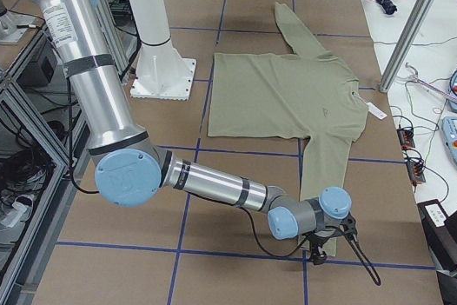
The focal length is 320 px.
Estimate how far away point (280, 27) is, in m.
1.720
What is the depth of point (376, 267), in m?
1.000
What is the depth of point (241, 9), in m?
1.826
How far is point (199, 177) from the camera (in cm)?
79.6
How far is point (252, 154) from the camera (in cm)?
123.6
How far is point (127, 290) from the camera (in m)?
0.953
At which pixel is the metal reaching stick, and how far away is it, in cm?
(428, 88), 160.5 cm
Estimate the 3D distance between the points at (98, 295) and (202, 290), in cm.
30.4
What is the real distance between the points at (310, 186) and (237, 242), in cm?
33.4
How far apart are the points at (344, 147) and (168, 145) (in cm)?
68.9
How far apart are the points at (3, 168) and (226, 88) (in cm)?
159.3
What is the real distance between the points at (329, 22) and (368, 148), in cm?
87.5
